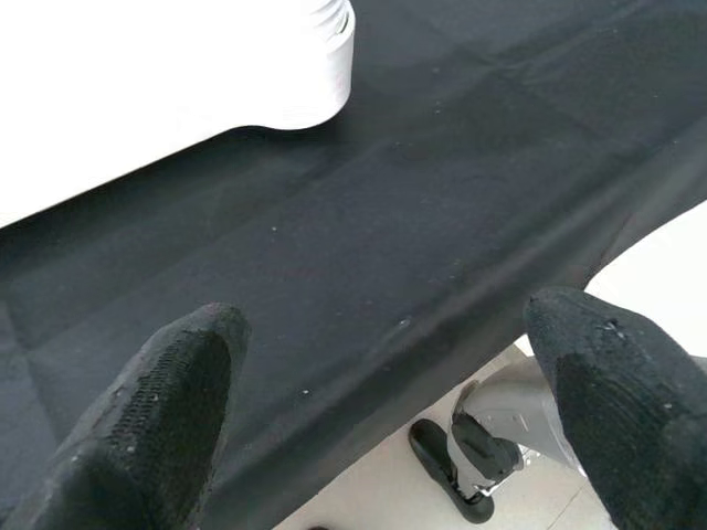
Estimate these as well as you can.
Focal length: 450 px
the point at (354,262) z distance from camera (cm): 22
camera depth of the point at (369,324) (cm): 21
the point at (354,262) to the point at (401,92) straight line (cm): 12
